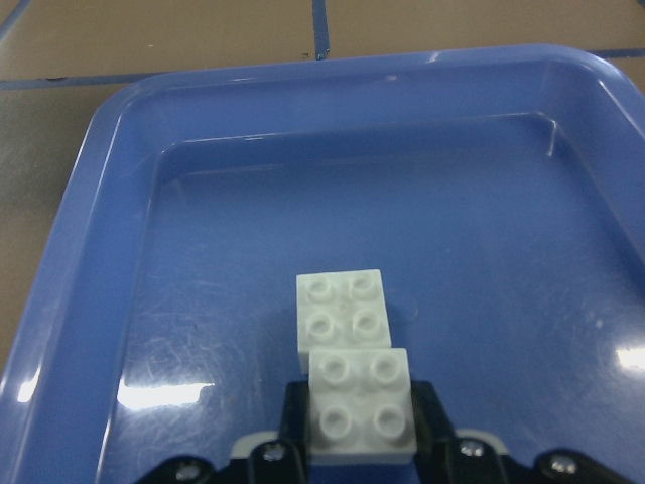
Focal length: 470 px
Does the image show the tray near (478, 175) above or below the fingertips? The tray near (478, 175) appears above the fingertips in the image.
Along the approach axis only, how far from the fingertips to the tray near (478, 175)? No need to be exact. Approximately 8 cm.
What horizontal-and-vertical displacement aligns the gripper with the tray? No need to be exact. Slide 6 cm to the right and 8 cm up.
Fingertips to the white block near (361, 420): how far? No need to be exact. Around 2 cm to the white block near (361, 420).
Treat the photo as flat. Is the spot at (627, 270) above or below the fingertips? In the photo, the spot at (627, 270) is above the fingertips.
